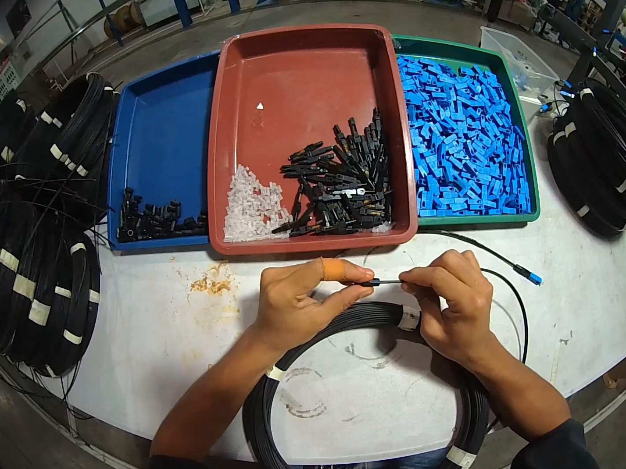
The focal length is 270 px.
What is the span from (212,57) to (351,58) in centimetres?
23.3

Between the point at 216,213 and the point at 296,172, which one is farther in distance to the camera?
the point at 296,172

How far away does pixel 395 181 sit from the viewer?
1.176 feet

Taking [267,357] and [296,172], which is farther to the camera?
[296,172]

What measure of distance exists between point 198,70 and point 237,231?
292mm

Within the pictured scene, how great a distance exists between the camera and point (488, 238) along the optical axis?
0.340m

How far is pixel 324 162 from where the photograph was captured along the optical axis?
36.9cm

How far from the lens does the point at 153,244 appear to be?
370 mm

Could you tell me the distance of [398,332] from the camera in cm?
30.5

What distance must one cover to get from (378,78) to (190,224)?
1.207ft

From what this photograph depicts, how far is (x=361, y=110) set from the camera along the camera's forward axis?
1.219 feet

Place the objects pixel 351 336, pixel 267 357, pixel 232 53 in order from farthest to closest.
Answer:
pixel 232 53
pixel 351 336
pixel 267 357

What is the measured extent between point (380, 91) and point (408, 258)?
0.254m

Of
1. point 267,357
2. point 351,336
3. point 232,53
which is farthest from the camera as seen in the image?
point 232,53

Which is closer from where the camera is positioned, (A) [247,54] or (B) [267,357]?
(B) [267,357]

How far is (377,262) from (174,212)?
1.029 feet

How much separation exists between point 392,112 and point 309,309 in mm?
300

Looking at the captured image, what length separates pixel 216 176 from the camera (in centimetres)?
33.6

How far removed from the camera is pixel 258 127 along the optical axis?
38.0 centimetres

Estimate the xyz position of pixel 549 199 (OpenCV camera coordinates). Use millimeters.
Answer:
(431, -69, 352)

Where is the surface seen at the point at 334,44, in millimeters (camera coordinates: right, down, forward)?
(28, -317, 369)

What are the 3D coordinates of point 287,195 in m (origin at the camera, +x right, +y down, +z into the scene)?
(-0.036, -0.055, 0.378)

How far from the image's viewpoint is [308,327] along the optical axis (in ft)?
0.802
